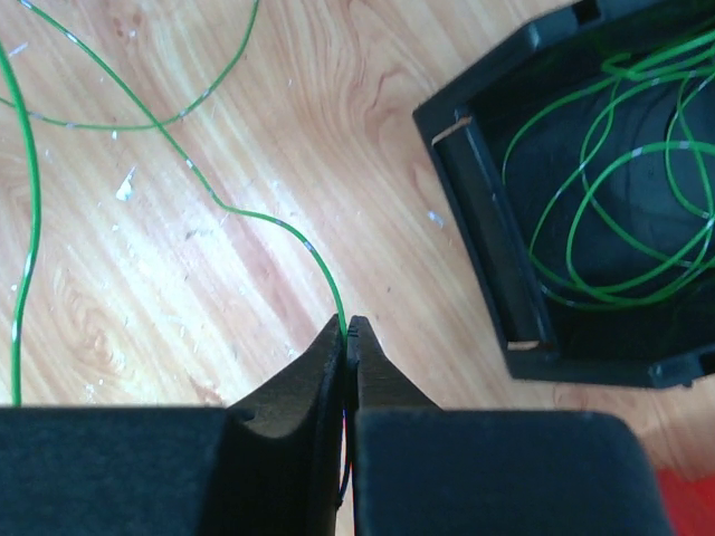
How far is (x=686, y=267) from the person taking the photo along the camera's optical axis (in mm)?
208

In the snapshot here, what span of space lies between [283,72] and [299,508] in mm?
216

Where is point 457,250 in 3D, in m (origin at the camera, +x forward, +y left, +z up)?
(0.229, -0.048, 0.008)

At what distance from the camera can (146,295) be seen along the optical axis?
0.837 ft

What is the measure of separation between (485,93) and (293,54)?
10.7 centimetres

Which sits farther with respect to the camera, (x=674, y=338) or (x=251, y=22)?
(x=251, y=22)

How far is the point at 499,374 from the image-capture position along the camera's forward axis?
9.10 inches

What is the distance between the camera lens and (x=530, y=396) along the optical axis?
0.23 metres

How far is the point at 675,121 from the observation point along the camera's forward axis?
0.668 feet

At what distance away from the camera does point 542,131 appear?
0.692 feet

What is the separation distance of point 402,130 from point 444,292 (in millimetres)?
80

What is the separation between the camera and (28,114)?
10.05 inches

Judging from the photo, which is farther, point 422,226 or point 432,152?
point 422,226

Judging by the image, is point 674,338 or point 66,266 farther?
point 66,266

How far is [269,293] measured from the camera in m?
0.24

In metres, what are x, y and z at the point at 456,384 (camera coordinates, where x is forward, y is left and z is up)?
(0.235, -0.049, -0.057)

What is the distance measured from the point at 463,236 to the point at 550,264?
0.169ft

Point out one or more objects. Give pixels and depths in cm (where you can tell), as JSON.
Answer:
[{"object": "black box", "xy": [482, 229], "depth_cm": 19.0}, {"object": "green cable", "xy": [36, 184]}]
